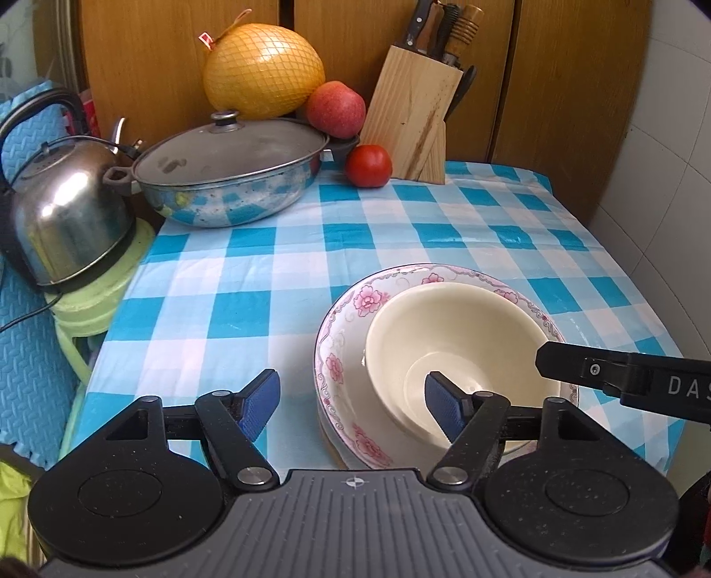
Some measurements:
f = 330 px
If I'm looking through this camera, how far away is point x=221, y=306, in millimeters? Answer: 296 mm
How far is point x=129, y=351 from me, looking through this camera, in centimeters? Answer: 24.8 cm
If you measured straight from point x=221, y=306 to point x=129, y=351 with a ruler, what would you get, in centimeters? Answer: 10.0 cm
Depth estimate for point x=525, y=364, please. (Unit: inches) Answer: 7.3 in
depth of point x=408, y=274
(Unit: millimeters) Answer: 261 mm
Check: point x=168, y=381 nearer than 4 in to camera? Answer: Nope
